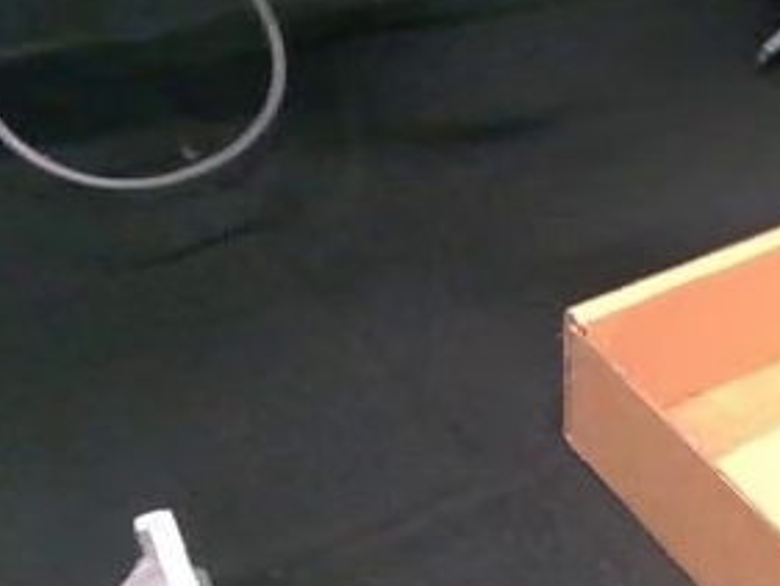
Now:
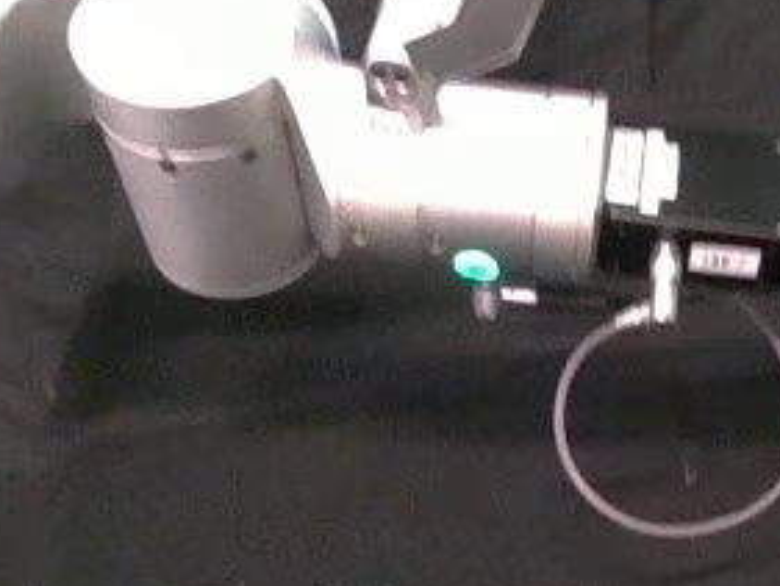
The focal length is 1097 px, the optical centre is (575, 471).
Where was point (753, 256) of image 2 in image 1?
out of view
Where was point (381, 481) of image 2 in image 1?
out of view
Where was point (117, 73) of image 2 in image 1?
out of view
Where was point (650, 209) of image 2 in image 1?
out of view
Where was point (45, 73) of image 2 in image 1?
out of view
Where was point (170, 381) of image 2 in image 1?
out of view
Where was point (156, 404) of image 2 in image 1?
out of view
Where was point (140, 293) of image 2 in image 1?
out of view
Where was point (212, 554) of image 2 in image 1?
out of view
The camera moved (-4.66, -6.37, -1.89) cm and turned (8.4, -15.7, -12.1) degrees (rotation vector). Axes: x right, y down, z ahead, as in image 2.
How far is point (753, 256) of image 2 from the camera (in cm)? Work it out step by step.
Same point in image 1: out of view, so can't triangulate
Estimated depth ≈ 31.7 cm
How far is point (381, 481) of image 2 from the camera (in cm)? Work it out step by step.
Same point in image 1: out of view, so can't triangulate
Estimated depth ≈ 40.1 cm
